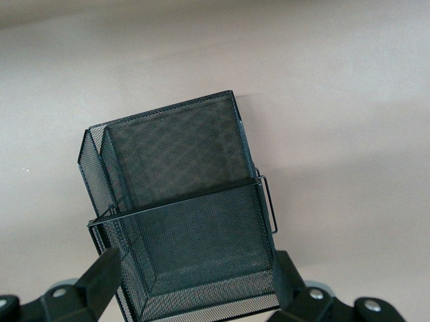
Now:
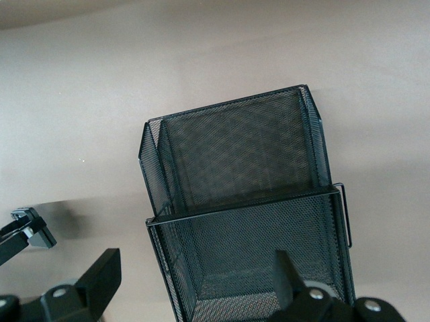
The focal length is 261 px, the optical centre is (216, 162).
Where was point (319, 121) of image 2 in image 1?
[241, 122]
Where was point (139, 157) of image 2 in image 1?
[78, 162]
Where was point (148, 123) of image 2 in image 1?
[88, 130]
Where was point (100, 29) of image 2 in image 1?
[37, 39]
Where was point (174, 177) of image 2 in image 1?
[120, 181]
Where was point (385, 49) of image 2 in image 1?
[301, 58]
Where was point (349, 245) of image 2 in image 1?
[275, 231]
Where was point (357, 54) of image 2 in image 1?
[279, 63]
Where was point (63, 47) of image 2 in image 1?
out of view
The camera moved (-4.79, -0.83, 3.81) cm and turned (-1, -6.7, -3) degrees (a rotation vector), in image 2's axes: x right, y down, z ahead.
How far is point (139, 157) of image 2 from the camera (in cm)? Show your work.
Same point in image 1: (78, 162)
Lens distortion: small
Without the rotation = (78, 162) rotated by (1, 6.7, 3) degrees = (115, 151)
Parallax in x = 115 - 139 = -24 px
Pixels from centre = 115 - 216 = -101 px
Depth = (focal length * move right - pixels from centre * move ahead) / parallax = (261 * (-4.79) - (-101) * 3.81) / (-24) = (-1250.19 - (-384.81)) / (-24) = -865.38 / (-24) = 36.1 cm
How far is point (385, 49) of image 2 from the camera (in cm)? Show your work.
Same point in image 1: (301, 58)
Lens distortion: small
Without the rotation = (301, 58) rotated by (1, 6.7, 3) degrees = (343, 53)
Parallax in x = 343 - 385 = -42 px
Pixels from centre = 343 - 216 = 127 px
Depth = (focal length * move right - pixels from centre * move ahead) / parallax = (261 * (-4.79) - 127 * 3.81) / (-42) = (-1250.19 - 483.87) / (-42) = -1734.06 / (-42) = 41.3 cm
